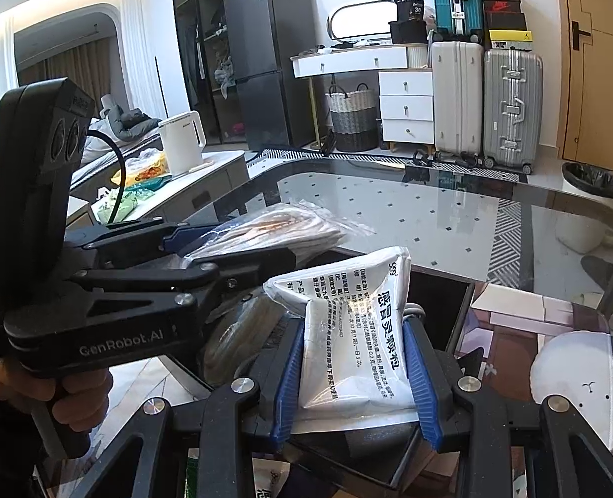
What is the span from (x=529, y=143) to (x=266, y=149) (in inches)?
76.79

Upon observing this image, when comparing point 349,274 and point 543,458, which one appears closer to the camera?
point 543,458

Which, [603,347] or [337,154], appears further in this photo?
[337,154]

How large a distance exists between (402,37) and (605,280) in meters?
1.820

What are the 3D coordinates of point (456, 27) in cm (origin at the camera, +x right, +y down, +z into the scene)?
(77.4, -125.8, 121.8)

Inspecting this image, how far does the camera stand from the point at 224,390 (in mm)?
78

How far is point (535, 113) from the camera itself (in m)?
1.179

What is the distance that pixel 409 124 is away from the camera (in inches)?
67.45

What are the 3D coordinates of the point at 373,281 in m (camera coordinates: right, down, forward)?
(0.028, 0.014, 0.125)

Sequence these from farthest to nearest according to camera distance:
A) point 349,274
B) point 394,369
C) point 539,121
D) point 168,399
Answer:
point 539,121
point 168,399
point 349,274
point 394,369

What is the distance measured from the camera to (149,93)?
287.5 centimetres

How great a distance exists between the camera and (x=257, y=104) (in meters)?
2.240

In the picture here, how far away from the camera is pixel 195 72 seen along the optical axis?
8.152 ft

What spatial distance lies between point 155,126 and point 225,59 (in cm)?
103.2

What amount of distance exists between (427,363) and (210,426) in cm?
6.6

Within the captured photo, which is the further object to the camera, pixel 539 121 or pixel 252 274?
pixel 539 121

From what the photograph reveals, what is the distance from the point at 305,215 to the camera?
185 millimetres

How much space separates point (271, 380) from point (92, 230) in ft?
0.533

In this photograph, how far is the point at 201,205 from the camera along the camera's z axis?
1014 mm

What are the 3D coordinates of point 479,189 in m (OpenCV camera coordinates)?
(0.267, -0.095, 0.416)

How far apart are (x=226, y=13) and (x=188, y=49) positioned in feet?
2.251

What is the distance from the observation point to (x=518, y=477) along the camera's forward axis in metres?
0.104

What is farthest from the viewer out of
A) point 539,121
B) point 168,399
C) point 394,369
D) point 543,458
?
point 539,121
